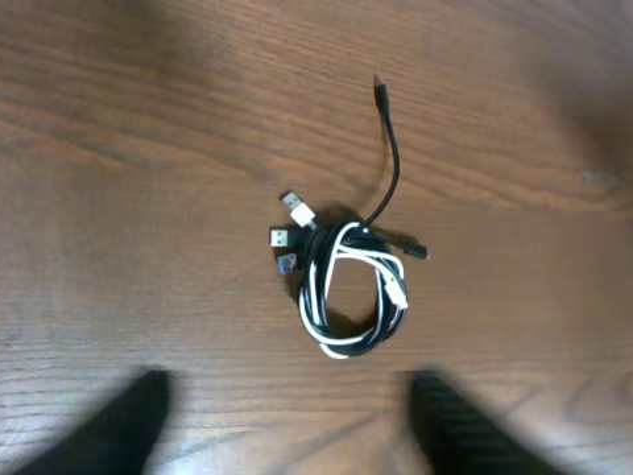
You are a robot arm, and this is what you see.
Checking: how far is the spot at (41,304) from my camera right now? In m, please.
Depth: 0.247 m.

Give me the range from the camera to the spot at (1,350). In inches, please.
About 9.3 in.

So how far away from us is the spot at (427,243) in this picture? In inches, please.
15.3 in from the camera.

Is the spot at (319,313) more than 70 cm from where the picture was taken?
No

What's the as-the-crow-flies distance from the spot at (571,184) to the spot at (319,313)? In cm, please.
It comes to 36.2 cm.

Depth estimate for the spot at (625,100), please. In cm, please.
It's 55.4 cm away.

